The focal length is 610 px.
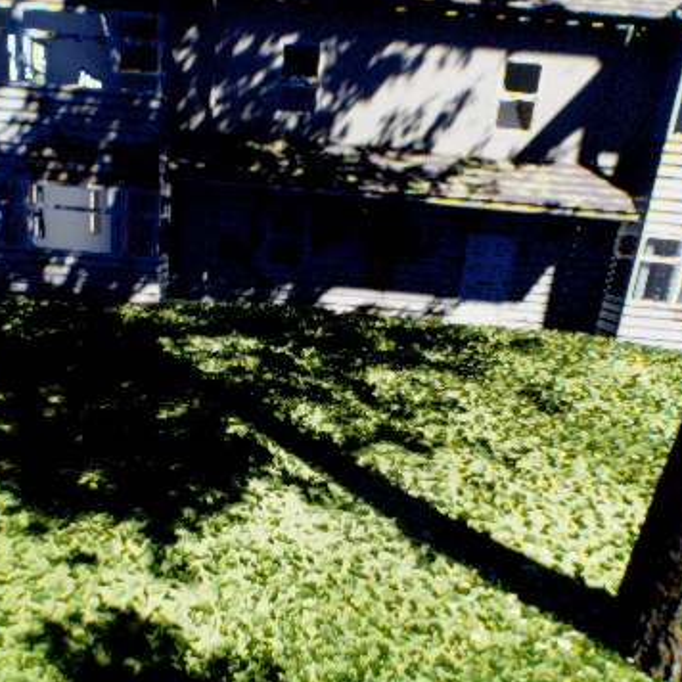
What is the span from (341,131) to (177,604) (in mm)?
12476

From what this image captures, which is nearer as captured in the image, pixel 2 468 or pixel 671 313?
pixel 2 468

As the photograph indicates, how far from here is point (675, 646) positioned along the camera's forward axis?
5014mm

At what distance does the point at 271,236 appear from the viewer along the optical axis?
1554cm

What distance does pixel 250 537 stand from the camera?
19.9 ft

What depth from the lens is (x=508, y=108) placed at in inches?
981

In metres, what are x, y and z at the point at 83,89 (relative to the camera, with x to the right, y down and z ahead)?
(-5.68, -5.43, 13.61)

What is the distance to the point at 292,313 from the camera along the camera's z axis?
15061 millimetres

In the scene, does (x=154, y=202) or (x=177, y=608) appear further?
(x=154, y=202)

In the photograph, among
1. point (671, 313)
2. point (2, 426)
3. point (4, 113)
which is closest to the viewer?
point (2, 426)

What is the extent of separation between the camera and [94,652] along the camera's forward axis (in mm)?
4475

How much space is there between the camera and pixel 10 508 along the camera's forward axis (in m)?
5.88

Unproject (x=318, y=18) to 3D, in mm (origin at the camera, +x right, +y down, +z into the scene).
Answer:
(-588, -7133, 14699)

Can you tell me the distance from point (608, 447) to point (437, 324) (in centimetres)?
614

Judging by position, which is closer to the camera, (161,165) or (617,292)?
(161,165)

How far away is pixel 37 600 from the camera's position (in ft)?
15.9

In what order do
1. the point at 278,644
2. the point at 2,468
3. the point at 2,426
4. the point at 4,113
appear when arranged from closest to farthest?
the point at 278,644 → the point at 2,468 → the point at 2,426 → the point at 4,113

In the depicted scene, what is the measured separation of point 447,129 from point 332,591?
1233 cm

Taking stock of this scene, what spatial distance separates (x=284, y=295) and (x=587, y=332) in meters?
7.49

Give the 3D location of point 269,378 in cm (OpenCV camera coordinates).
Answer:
(-122, 65, 1005)

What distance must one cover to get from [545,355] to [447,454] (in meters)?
5.94

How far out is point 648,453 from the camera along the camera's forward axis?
9.20 m

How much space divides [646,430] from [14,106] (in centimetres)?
1419
